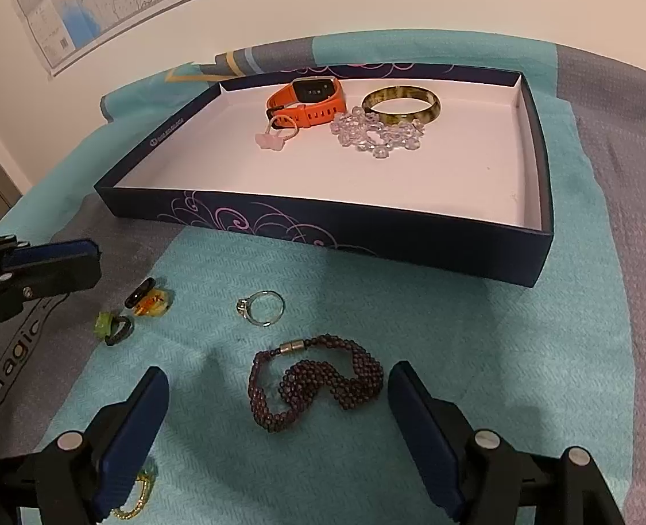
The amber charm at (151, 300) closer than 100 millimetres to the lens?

no

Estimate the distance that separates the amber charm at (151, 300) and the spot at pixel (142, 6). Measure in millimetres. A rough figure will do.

approximately 468 millimetres

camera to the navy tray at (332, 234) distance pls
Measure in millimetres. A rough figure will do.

approximately 165 millimetres

